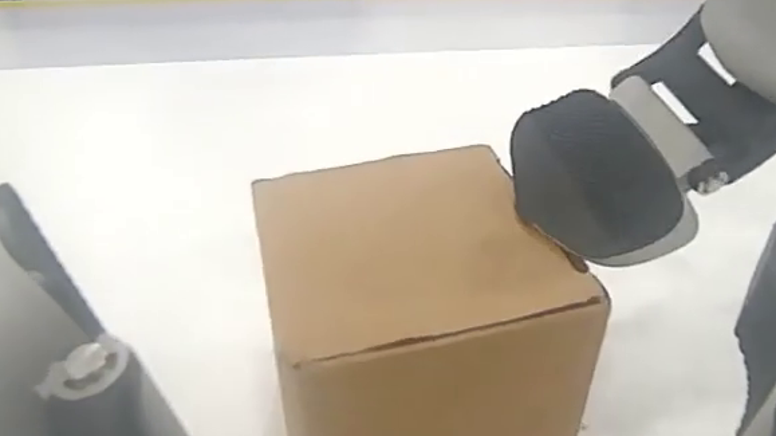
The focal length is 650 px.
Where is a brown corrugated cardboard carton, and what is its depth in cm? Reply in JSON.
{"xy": [434, 337], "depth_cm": 14.3}
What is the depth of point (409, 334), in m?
0.143
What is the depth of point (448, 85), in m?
0.469
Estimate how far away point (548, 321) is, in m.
0.150
